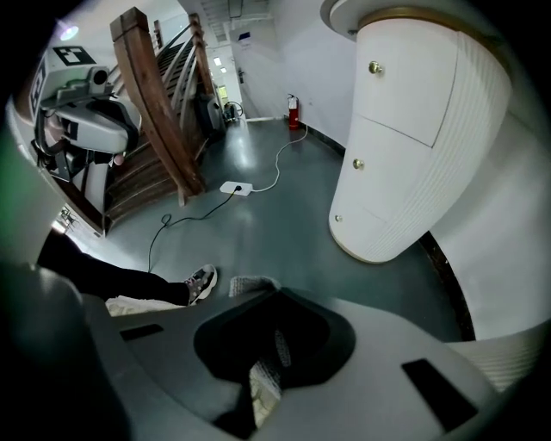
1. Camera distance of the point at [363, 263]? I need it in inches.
19.5 inches.
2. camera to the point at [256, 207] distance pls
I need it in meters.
0.754 meters.
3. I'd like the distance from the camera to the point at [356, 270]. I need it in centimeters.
48.2 centimeters.
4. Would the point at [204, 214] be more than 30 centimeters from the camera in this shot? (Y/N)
Y.
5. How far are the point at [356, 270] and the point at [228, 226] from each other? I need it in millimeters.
668 millimeters.
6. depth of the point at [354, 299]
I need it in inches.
16.5 inches.
